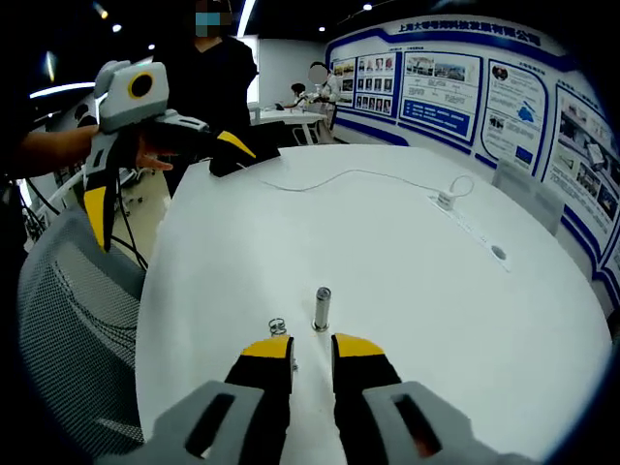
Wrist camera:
Question: What's the distance to the point at (x=394, y=280) from the camera position? Answer in a sentence.
Answer: Its depth is about 0.24 m.

Question: How far is the point at (x=438, y=132) from me, looking through this camera? Answer in a sentence.
Answer: I'd estimate 1.80 m.

Question: The point at (x=455, y=109) vs the point at (x=261, y=313), which is nearer the lens? Answer in a sentence.
Answer: It looks like the point at (x=261, y=313) is nearer.

Question: closer to camera: the point at (x=140, y=211) or the point at (x=255, y=286)? Tell me briefly.
Answer: The point at (x=255, y=286), it seems.

Question: How far does the point at (x=321, y=99) lie from the point of view of this shot? Answer in a sentence.
Answer: Its depth is about 2.10 m.

Question: If I drew a straight line from the point at (x=261, y=313) to the point at (x=438, y=132), how long would it be? Answer in a sentence.
Answer: It comes to 2.56 m.

